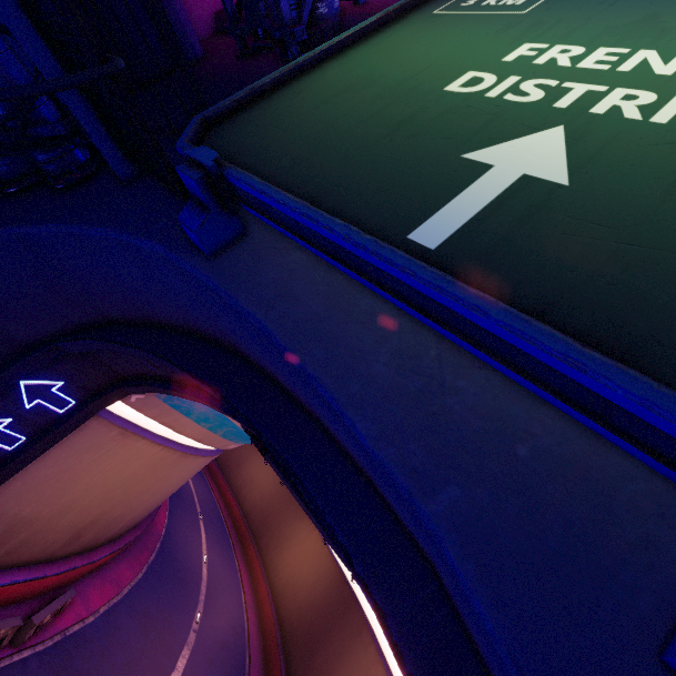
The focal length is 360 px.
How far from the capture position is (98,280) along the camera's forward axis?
6.59m

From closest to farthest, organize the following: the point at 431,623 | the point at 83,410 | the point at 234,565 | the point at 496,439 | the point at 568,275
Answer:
the point at 568,275, the point at 496,439, the point at 431,623, the point at 83,410, the point at 234,565

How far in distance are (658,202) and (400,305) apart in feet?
5.61

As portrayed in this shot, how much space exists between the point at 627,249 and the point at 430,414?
153 cm

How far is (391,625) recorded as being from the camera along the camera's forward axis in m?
3.81

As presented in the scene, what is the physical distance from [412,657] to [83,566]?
18070mm

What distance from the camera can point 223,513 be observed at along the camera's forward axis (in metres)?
40.8

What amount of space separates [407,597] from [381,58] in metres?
6.69

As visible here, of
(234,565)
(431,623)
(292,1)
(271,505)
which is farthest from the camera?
(271,505)

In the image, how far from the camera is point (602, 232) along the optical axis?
2.22 metres

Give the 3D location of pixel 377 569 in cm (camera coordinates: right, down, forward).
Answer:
(46, 273, 414)

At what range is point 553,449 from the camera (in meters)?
2.16

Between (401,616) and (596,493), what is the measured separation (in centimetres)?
295

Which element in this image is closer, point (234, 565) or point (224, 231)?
point (224, 231)

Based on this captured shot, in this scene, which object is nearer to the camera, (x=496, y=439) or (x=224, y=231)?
(x=496, y=439)

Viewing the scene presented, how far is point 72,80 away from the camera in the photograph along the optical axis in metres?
3.22

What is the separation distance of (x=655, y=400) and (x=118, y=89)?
4855 millimetres

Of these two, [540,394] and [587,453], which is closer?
[540,394]

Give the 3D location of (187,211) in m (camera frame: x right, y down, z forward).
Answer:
(-1.73, -1.45, 4.07)

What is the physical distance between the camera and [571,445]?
2155 mm

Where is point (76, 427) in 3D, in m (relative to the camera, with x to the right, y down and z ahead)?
(-7.17, 2.46, 9.56)

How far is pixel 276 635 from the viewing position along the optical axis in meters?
26.4

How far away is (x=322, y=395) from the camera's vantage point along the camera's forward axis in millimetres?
2886
